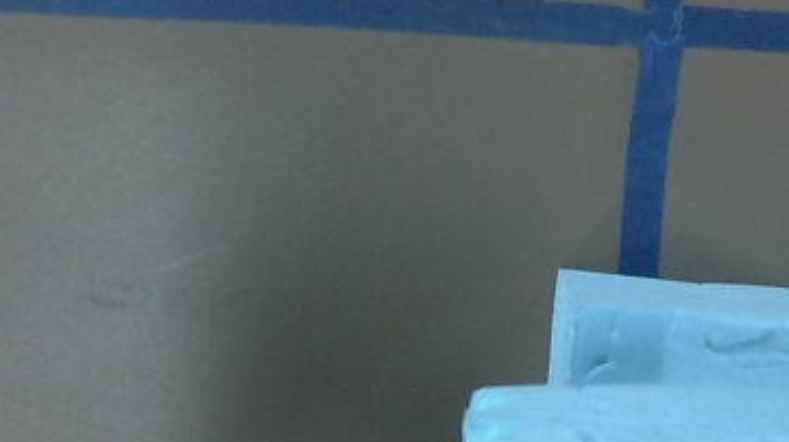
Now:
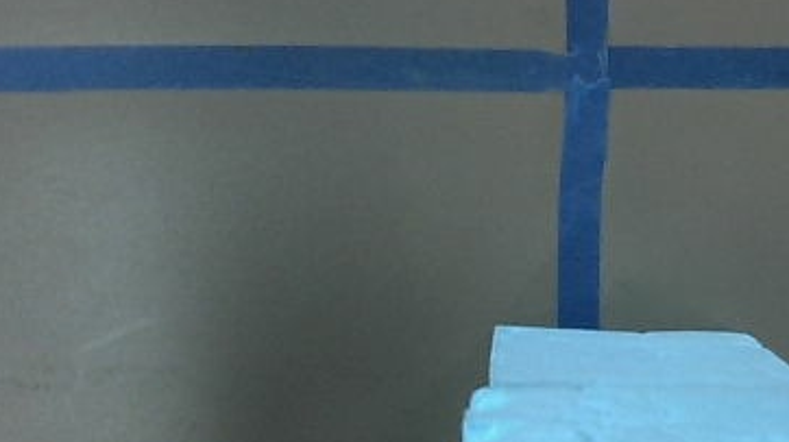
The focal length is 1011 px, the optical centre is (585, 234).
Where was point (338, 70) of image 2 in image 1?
[424, 14]
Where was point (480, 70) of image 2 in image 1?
[560, 22]
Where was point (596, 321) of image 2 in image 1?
[656, 269]
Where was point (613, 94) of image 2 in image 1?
[686, 52]
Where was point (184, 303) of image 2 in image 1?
[261, 231]
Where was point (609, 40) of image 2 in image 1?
[685, 0]
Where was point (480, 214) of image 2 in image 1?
[551, 161]
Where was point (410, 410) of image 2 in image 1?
[473, 347]
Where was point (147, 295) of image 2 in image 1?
[225, 220]
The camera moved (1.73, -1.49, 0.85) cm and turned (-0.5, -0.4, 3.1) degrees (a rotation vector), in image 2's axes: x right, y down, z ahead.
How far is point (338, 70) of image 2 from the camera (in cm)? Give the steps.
Same point in image 1: (424, 14)
Lens distortion: small
Corrected for the turn = (424, 14) rotated by (0.5, 0.4, -3.1) degrees = (419, 14)
Disparity in x = 419 - 338 = 81 px
Pixels from centre = 419 - 585 = -166 px
Depth = (focal length · move right - pixels from centre · move ahead) / disparity = (1011 · 1.73 - (-166) · 0.85) / 81 = (1749.03 - (-141.1)) / 81 = 1890.13 / 81 = 23.3 cm
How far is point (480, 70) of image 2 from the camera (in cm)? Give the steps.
Same point in image 1: (560, 22)
Lens distortion: small
Corrected for the turn = (560, 22) rotated by (0.5, 0.4, -3.1) degrees = (555, 14)
Disparity in x = 555 - 480 = 75 px
Pixels from centre = 555 - 585 = -30 px
Depth = (focal length · move right - pixels from centre · move ahead) / disparity = (1011 · 1.73 - (-30) · 0.85) / 75 = (1749.03 - (-25.5)) / 75 = 1774.53 / 75 = 23.7 cm
